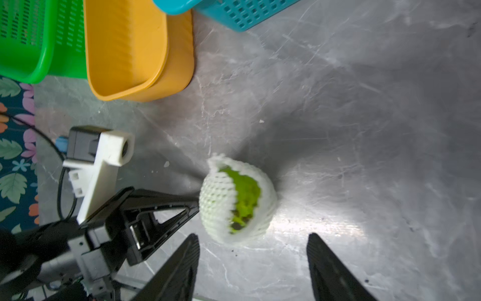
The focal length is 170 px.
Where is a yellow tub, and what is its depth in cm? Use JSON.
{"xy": [139, 42], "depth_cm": 30.6}
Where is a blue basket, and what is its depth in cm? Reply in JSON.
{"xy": [239, 14], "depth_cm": 18.8}
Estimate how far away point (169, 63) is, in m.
0.208
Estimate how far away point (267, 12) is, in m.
0.204
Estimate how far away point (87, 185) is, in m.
0.171
